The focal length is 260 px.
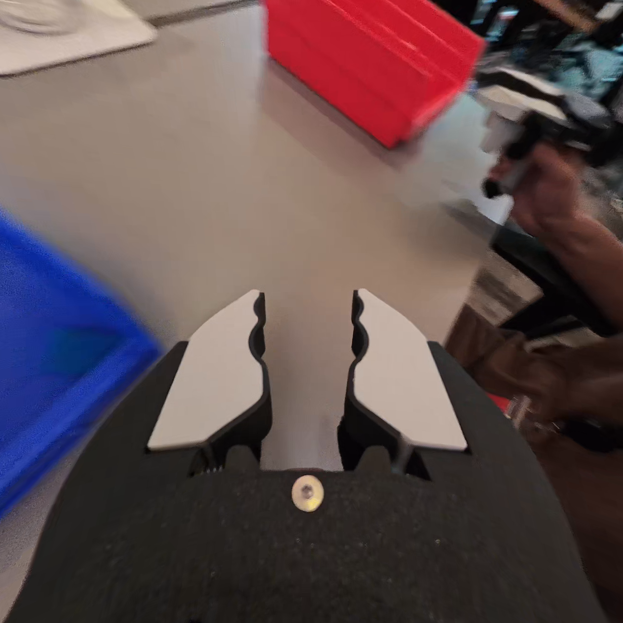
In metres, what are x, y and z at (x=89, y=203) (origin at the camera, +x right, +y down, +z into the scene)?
(-0.216, -0.105, 0.254)

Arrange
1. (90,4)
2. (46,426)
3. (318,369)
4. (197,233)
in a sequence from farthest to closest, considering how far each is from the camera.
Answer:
1. (90,4)
2. (197,233)
3. (318,369)
4. (46,426)

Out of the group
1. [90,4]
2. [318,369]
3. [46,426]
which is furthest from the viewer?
[90,4]

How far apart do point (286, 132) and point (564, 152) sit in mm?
343

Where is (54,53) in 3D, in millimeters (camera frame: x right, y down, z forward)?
(-305, -306, 310)

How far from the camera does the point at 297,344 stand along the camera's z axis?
0.831 feet

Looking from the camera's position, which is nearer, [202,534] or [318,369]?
[202,534]

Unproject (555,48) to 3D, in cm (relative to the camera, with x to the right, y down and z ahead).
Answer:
(116.1, -125.2, 124.6)

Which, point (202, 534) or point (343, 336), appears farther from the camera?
point (343, 336)

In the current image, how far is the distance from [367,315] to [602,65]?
201.28 inches

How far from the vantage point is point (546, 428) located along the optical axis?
283mm

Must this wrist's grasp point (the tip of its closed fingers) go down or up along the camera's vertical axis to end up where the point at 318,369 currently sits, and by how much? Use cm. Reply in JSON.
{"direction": "down", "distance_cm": 6.5}

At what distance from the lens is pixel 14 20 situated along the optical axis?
308 mm

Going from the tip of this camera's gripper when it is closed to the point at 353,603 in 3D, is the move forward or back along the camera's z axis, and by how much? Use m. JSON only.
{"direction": "back", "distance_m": 0.106}

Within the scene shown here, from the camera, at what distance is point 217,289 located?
254mm

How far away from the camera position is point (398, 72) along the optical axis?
327 millimetres

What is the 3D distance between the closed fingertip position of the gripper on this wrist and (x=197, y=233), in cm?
18.9

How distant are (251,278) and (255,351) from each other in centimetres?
18.5

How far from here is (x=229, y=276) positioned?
263 mm

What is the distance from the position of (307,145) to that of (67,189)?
283mm

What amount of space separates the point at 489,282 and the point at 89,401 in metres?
1.608

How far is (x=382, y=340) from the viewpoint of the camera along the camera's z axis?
9.2 centimetres

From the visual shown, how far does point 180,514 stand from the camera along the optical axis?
0.151 feet

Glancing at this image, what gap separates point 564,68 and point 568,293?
4.149 metres

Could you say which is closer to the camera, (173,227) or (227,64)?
(173,227)

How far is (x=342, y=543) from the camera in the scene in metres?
0.043

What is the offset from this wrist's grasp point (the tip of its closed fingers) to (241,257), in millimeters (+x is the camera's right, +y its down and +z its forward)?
(-72, -47, 131)
